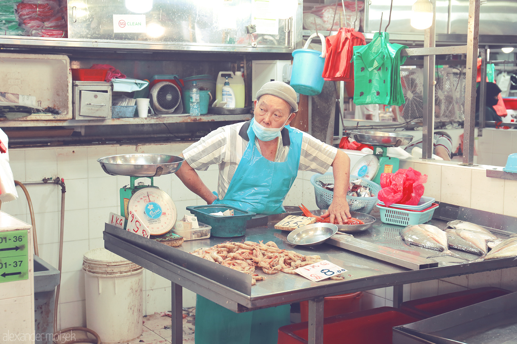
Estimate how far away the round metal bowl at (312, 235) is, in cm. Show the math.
Opposite edges: (287, 240), (337, 228)
Actual size ≈ 24.4 cm
Size in the image = √((337 − 287)² + (240 − 228)²) = 51 px
Focal length ≈ 510 px
Depth = focal length × actual size / size in the image = 510 × 24.4 / 51 = 244.0 cm
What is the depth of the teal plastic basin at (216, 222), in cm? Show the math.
Opposite edges: (186, 209), (254, 213)
Actual size ≈ 32.8 cm
Size in the image = √((254 − 186)² + (213 − 209)²) = 68 px
Depth = focal length × actual size / size in the image = 510 × 32.8 / 68 = 246.0 cm
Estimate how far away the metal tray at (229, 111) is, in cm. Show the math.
Opposite edges: (208, 111), (250, 110)
Actual size ≈ 38.6 cm
Size in the image = √((250 − 208)² + (111 − 110)²) = 42 px
Depth = focal length × actual size / size in the image = 510 × 38.6 / 42 = 468.7 cm
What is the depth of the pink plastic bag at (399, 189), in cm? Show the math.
Opposite edges: (380, 180), (427, 180)
Actual size ≈ 26.2 cm
Size in the image = 427 − 380 = 47 px
Depth = focal length × actual size / size in the image = 510 × 26.2 / 47 = 284.3 cm
